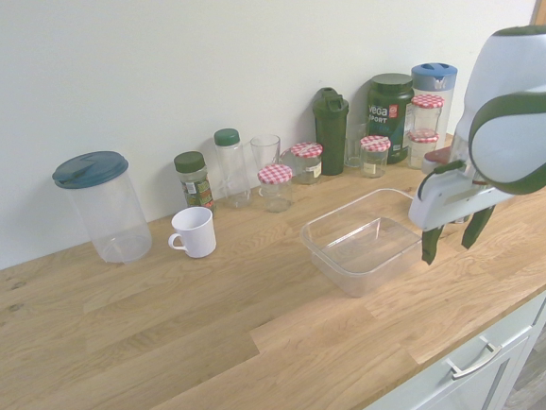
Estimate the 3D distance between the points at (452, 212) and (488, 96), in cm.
16.5
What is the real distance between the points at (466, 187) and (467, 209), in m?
0.047
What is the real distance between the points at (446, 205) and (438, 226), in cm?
4.6
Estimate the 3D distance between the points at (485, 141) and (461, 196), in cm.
17.1
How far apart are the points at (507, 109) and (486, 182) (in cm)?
18.3
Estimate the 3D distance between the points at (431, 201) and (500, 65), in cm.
17.6
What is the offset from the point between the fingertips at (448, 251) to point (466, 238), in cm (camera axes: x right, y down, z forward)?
3.5, -2.2, 0.9
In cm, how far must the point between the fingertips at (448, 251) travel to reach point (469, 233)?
4.8
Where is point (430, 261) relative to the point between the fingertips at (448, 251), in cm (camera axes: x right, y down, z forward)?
-3.9, 1.4, -2.4
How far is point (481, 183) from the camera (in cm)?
50.9
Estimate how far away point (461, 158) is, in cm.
49.5
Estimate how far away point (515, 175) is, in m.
0.354
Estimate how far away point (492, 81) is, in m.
0.425
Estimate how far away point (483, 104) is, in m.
0.442
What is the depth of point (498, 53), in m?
0.412
